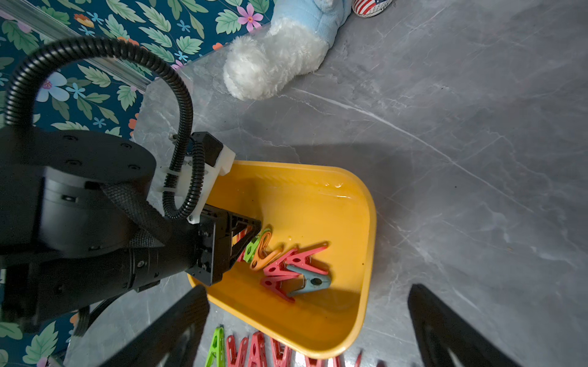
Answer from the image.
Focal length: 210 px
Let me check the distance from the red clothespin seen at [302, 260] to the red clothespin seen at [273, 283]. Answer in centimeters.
Approximately 4.7 centimetres

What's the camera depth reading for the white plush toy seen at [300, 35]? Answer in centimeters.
Approximately 27.9 centimetres

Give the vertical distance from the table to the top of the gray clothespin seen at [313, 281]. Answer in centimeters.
Approximately 1.7 centimetres

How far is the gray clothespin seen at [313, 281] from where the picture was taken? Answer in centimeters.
Approximately 24.8 centimetres

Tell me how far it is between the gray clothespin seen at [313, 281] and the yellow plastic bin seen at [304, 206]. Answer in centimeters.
Approximately 9.0 centimetres

